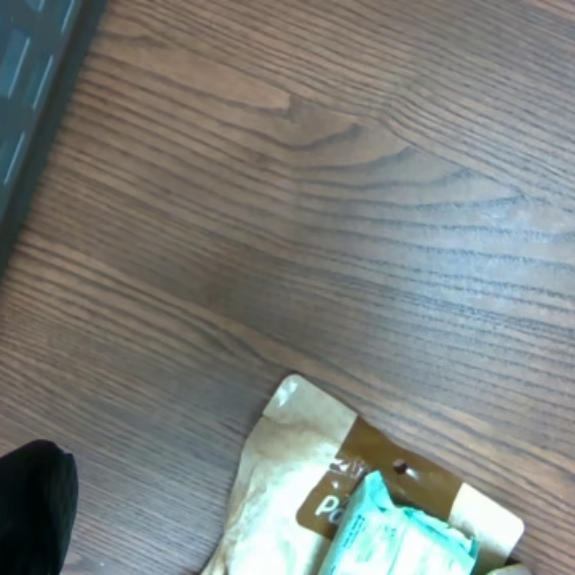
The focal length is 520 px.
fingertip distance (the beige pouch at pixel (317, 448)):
0.179 metres
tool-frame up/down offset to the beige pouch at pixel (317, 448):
0.119 metres down
